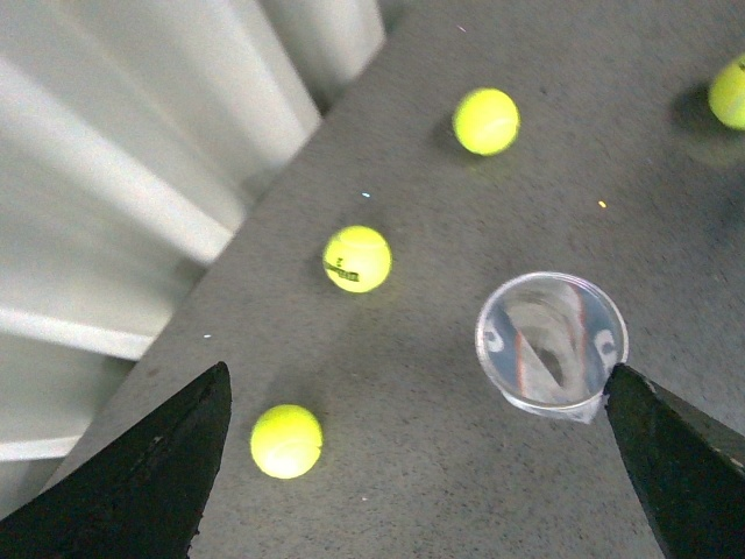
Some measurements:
L/R of the tennis ball @ (484,117) w.r.t. gripper = right
the tennis ball @ (484,117) depth (from camera) = 48.1 centimeters
